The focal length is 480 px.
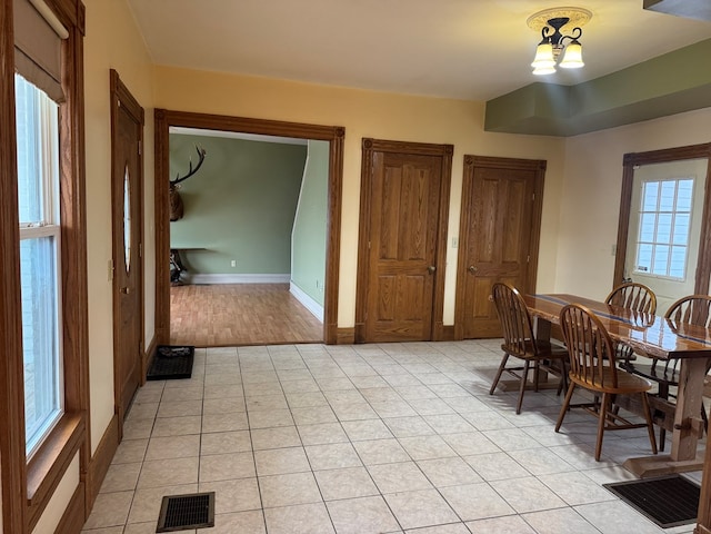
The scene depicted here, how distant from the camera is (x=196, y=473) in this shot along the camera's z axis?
2.53 meters

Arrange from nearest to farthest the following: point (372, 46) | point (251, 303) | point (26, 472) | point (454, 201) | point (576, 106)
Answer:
1. point (26, 472)
2. point (372, 46)
3. point (576, 106)
4. point (454, 201)
5. point (251, 303)

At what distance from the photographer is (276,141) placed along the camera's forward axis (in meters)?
9.14

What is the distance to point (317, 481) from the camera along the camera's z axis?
2492 millimetres

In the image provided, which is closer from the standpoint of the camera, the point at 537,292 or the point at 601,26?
the point at 601,26

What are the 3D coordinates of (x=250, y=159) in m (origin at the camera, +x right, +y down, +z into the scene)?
(-2.03, -2.08, 9.27)

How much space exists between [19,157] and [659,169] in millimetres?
4923

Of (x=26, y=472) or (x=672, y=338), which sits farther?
(x=672, y=338)

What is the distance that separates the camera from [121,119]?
303cm

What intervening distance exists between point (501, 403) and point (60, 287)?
120 inches

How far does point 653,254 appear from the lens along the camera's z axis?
4.53m

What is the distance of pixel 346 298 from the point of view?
516 centimetres

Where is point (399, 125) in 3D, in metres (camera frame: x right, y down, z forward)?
(0.47, -1.51, 5.11)

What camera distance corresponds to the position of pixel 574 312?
2883 millimetres

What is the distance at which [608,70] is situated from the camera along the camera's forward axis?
405 centimetres

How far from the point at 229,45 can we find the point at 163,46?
0.56m

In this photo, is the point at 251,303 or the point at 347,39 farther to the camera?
the point at 251,303

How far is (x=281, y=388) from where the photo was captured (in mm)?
3799

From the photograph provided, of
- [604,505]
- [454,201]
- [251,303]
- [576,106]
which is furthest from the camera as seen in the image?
[251,303]

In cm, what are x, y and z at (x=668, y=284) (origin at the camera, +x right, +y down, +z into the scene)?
(284, 16, 434)

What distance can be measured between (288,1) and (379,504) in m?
2.94

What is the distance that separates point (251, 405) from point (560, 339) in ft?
13.1

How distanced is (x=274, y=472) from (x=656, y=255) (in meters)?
3.97
